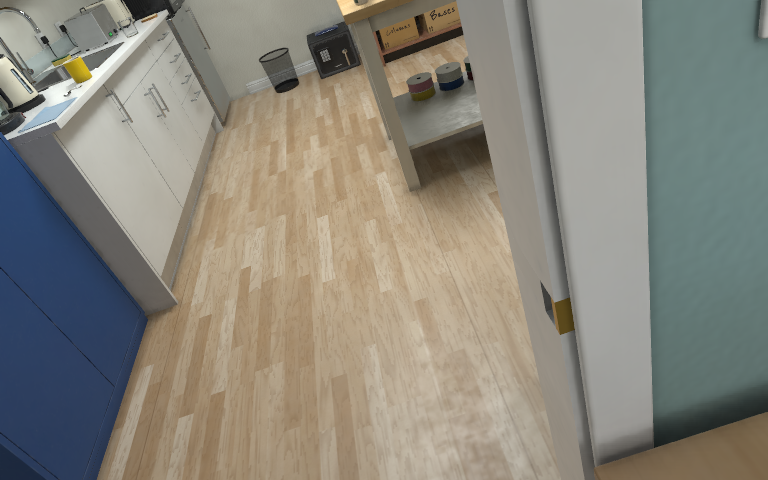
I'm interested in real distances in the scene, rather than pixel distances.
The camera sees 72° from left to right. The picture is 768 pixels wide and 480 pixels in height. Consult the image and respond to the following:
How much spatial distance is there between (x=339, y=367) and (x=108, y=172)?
1288mm

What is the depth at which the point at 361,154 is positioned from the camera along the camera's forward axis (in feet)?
9.99

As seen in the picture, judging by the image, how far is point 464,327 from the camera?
1773 mm

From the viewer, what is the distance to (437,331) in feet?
5.89

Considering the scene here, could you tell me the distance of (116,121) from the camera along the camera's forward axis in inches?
95.92

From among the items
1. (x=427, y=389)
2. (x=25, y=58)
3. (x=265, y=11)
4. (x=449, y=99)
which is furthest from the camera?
(x=265, y=11)

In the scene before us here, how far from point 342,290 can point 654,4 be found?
187.0 centimetres

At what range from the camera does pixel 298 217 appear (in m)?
2.70

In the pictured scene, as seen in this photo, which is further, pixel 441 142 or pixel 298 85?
pixel 298 85

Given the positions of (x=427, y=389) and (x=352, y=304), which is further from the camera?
(x=352, y=304)

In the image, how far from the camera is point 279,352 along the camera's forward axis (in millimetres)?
1954

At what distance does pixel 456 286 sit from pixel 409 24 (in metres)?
2.77

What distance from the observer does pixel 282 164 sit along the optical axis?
327.7 centimetres

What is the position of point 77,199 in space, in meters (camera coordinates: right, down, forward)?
(-1.188, -0.157, 2.065)

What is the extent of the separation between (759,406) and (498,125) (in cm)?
44.0

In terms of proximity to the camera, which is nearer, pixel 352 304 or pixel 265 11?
pixel 352 304

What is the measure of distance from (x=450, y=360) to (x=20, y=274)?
140.7 centimetres

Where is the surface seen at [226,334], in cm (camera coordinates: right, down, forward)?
(-63.1, 37.8, 213.3)

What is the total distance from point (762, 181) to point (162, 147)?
9.482 ft

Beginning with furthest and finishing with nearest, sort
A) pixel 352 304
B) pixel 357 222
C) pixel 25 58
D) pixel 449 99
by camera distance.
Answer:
1. pixel 25 58
2. pixel 449 99
3. pixel 357 222
4. pixel 352 304

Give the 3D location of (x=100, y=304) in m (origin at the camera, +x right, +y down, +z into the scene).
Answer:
(-1.102, 0.251, 2.071)

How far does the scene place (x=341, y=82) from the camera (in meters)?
4.17

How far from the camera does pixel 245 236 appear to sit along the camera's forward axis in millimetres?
2712
